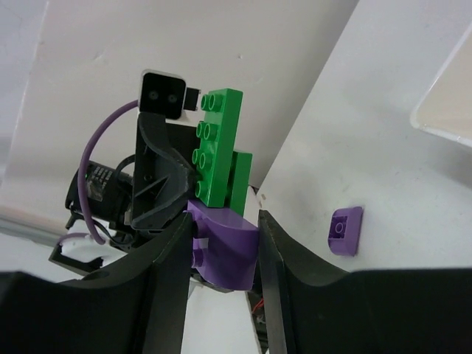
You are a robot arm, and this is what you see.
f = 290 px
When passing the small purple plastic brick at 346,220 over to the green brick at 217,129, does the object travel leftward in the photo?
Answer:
Yes.
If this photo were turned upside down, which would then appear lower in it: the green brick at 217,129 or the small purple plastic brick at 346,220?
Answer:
The green brick.
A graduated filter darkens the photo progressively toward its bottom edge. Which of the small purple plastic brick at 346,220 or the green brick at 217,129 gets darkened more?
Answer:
The small purple plastic brick.
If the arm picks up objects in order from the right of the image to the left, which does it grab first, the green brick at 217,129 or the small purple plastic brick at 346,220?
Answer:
The small purple plastic brick.
